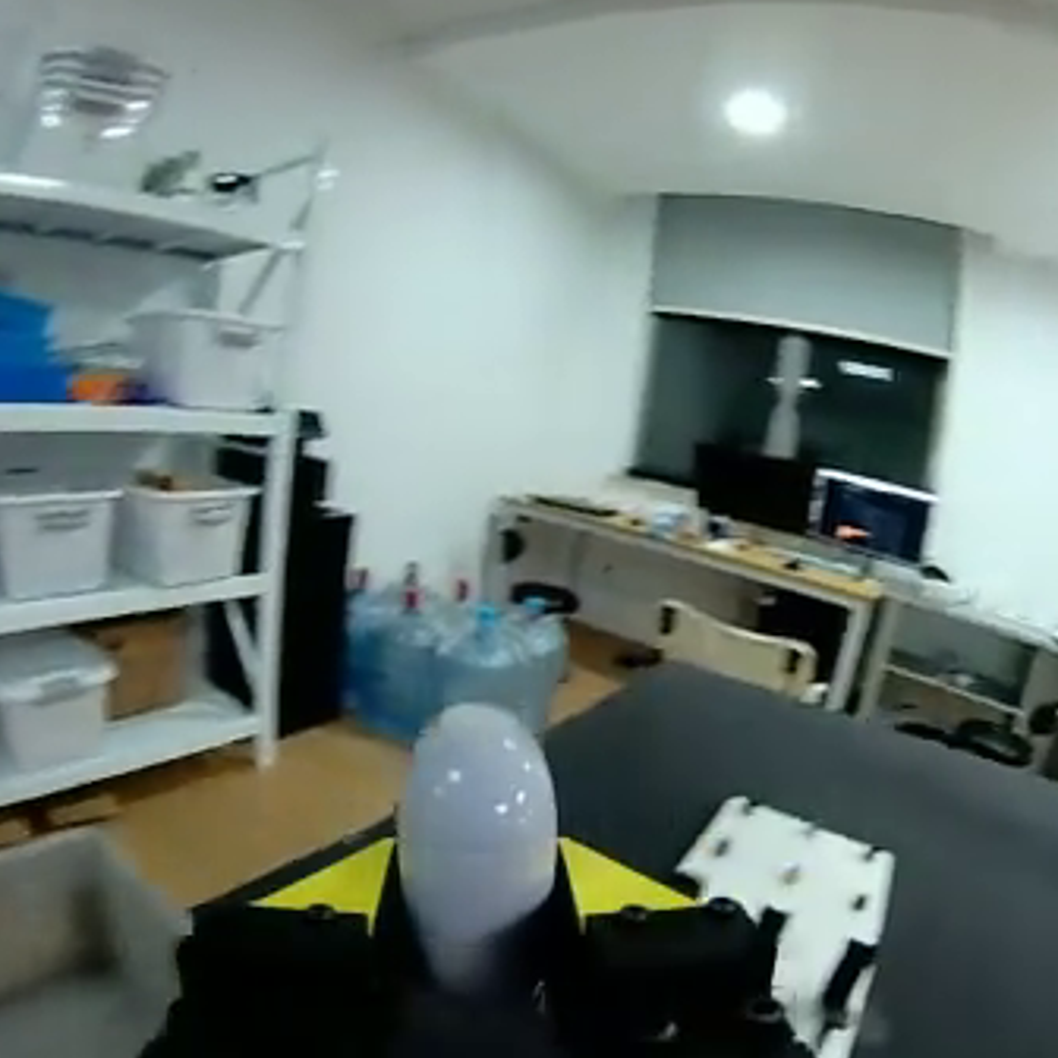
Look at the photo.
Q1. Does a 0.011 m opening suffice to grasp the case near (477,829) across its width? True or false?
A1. False.

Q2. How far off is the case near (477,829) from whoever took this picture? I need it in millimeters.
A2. 93 mm.

